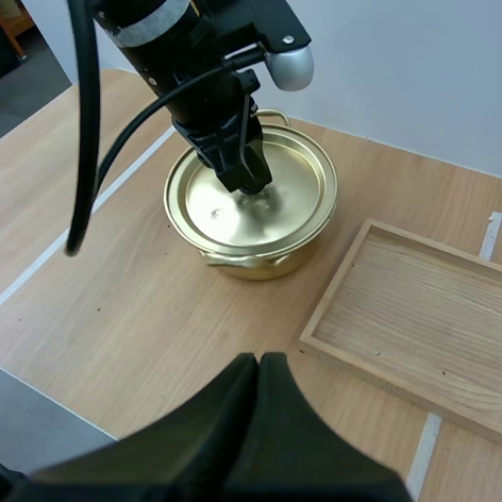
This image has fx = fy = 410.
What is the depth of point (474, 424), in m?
0.33
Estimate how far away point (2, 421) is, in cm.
106.7
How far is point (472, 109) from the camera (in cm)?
45.9
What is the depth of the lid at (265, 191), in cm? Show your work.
Actual span ≈ 17.0 cm
Opposite edges: (172, 222), (334, 169)
Span in the image = √((334 − 172)² + (222 − 169)²) = 170 px
Distance from the camera = focal length × actual span / span in the image = 410 × 17.0 / 170 = 41.0 cm
